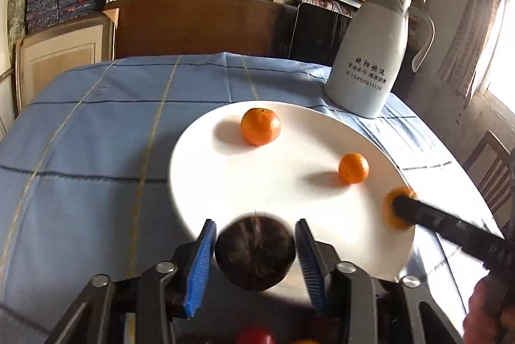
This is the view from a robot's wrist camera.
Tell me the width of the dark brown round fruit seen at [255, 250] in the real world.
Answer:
0.038 m.
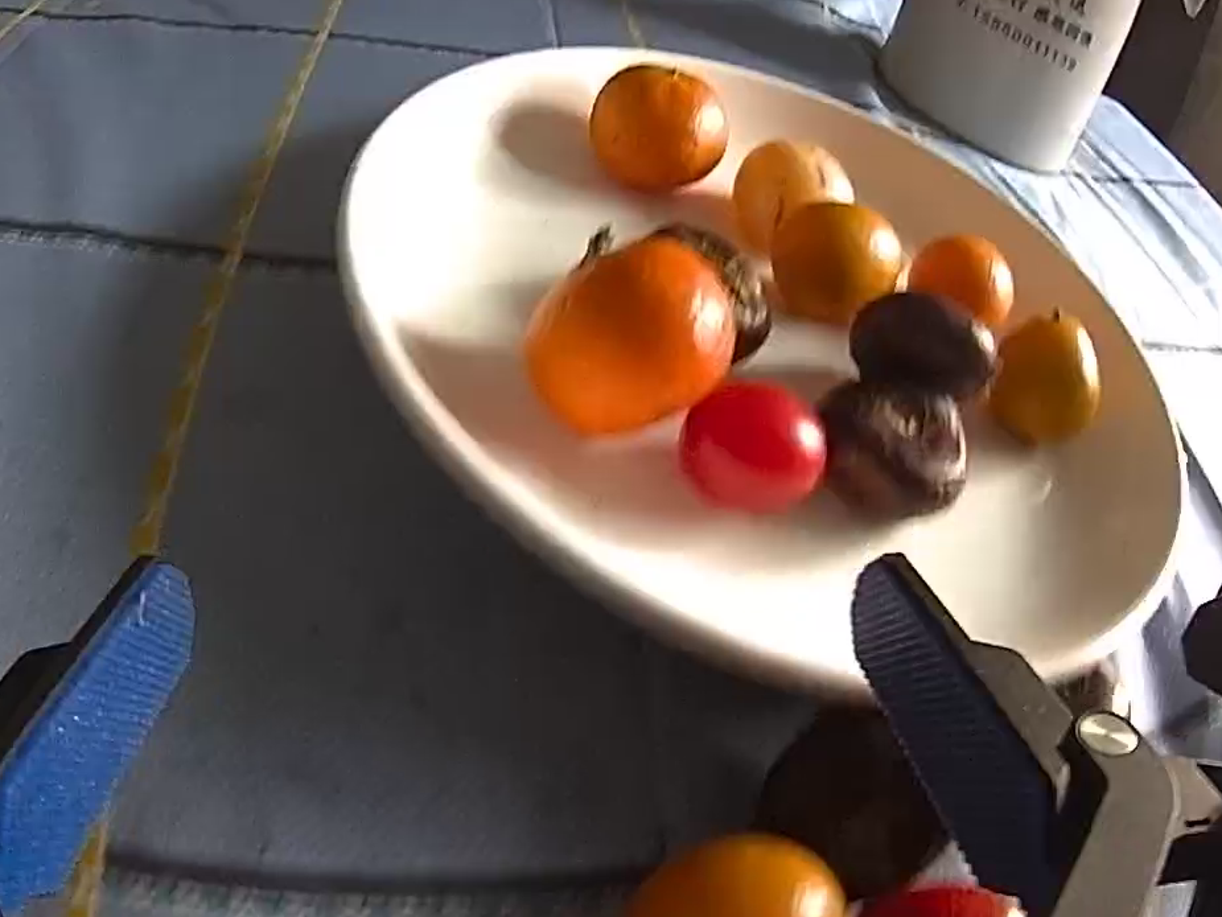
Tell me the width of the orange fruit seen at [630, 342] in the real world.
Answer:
0.045 m.
